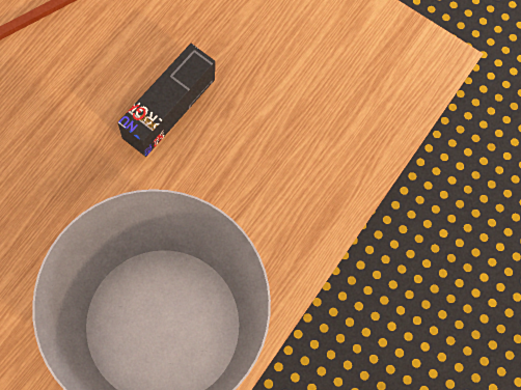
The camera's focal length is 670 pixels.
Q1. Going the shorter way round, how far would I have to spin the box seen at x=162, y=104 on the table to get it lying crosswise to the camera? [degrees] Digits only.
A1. 52

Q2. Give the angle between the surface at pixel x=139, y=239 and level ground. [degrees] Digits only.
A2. 84

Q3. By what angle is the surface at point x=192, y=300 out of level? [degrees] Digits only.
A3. 0

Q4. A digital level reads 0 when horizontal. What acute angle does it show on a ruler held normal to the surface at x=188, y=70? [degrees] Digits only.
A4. 90

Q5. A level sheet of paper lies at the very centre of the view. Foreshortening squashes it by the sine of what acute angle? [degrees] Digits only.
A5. 72

